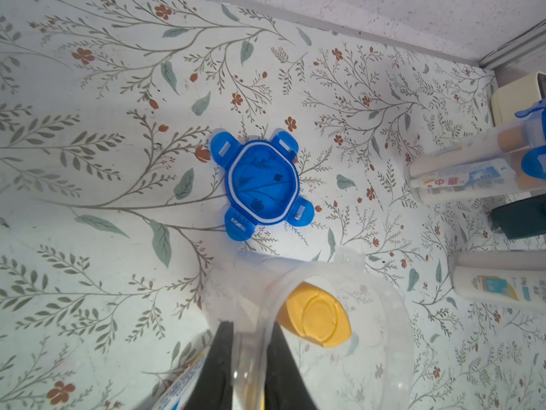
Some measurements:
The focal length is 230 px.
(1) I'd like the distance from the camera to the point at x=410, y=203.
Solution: 13.6 in
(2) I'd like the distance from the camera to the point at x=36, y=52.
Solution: 6.7 in
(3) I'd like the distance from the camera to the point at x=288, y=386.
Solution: 2.4 in
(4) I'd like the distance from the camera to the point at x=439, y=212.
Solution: 14.7 in
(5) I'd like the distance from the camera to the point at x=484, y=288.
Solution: 13.4 in
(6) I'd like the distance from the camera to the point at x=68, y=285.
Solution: 6.3 in
